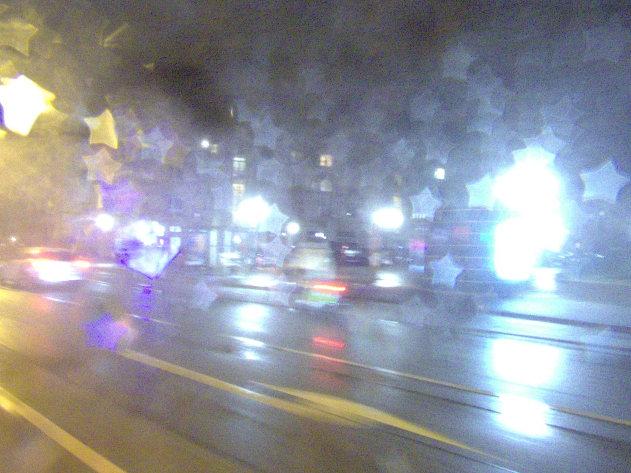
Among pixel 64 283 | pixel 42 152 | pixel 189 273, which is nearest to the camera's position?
pixel 64 283

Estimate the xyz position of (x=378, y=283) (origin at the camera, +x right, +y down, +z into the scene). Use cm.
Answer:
(270, 199, 1900)

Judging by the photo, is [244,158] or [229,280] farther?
[244,158]

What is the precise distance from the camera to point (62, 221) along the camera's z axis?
1872 inches

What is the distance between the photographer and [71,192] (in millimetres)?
48094

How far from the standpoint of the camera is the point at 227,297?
16214mm

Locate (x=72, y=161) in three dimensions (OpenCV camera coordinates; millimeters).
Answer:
(-27391, -8266, 48285)

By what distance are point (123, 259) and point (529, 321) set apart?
33.1m

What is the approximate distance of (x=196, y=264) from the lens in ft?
78.7

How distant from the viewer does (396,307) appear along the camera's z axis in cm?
1263

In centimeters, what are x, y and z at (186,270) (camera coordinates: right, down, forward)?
(-844, 216, 2830)

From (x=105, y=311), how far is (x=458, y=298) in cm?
1026

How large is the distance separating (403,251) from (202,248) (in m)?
38.3

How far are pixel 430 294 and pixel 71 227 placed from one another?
4579 cm

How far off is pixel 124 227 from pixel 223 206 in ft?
33.5

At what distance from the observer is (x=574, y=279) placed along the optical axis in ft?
64.9

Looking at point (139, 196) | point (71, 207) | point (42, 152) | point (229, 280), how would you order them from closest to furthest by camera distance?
1. point (229, 280)
2. point (139, 196)
3. point (71, 207)
4. point (42, 152)

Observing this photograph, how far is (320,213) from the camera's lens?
52663mm

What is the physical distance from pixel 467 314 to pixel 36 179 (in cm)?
5939

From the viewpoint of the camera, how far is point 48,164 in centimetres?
5094

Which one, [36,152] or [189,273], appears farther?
[36,152]

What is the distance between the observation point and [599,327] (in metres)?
9.50

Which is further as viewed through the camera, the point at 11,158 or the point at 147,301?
the point at 11,158
